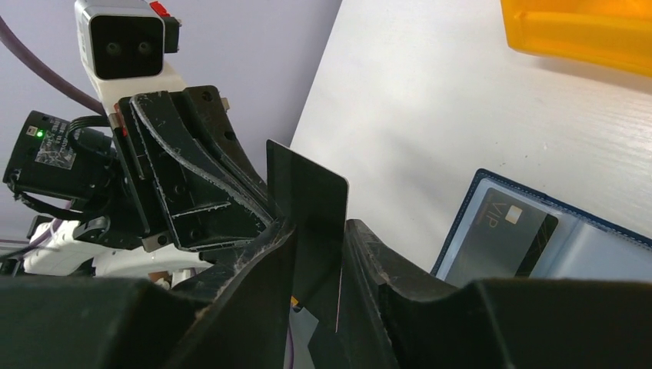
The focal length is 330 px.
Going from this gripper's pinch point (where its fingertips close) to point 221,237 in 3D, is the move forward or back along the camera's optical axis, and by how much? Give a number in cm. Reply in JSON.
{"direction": "forward", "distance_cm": 5.0}

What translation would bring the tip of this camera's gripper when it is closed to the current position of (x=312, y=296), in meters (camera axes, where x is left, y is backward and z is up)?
(0.003, -0.013, -0.037)

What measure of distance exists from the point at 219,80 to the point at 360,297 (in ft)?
2.034

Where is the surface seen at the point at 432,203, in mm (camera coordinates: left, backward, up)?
(-101, -308, -19)

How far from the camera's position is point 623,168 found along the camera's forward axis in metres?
0.185

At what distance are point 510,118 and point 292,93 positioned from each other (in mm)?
490

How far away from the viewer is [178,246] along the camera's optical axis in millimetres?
202

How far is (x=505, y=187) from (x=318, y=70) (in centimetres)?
46.6

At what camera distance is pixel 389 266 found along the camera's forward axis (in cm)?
8.7

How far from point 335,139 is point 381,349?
457mm

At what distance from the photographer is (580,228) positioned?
0.196 meters

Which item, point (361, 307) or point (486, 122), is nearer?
point (361, 307)

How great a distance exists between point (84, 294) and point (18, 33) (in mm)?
680

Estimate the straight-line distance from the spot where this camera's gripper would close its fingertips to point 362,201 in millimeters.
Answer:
269

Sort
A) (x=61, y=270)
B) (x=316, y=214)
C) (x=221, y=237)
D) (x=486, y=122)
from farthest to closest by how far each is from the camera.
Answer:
(x=61, y=270) > (x=486, y=122) > (x=221, y=237) > (x=316, y=214)

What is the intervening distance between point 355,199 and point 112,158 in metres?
0.271

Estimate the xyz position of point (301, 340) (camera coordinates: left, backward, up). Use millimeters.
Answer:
(32, -471, -224)

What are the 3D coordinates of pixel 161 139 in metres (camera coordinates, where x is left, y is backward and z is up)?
(0.094, -0.192, 0.025)

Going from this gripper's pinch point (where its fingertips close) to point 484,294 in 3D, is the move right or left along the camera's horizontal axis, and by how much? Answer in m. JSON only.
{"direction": "right", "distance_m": 0.018}

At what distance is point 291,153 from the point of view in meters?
0.144

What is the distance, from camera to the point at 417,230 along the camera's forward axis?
0.319m

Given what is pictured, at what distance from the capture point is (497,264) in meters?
0.229

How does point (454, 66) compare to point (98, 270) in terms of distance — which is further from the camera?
point (98, 270)

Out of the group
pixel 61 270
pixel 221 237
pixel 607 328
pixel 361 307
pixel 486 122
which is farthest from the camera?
pixel 61 270

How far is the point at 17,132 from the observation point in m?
0.557

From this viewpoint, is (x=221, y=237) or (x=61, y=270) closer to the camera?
(x=221, y=237)

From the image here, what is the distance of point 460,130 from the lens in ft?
0.966
